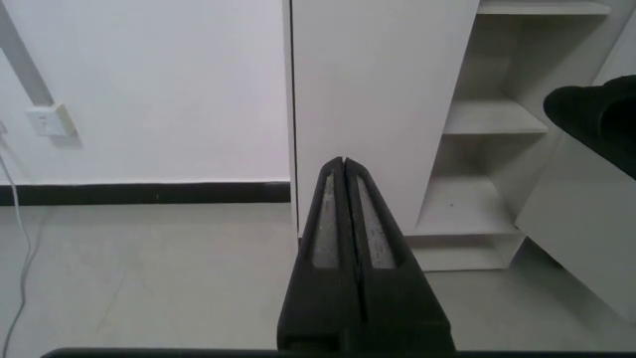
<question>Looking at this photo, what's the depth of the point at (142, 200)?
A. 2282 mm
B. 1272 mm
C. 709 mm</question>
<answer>C.</answer>
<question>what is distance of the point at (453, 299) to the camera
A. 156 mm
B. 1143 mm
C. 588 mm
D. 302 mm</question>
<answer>C.</answer>
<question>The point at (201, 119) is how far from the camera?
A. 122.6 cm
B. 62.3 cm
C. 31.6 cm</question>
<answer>B.</answer>
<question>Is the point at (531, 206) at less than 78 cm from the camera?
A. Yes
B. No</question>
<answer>A.</answer>
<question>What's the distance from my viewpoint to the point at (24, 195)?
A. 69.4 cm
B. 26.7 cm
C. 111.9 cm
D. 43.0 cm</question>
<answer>A.</answer>
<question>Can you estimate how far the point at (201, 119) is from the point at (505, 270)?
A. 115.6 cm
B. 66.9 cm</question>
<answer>B.</answer>
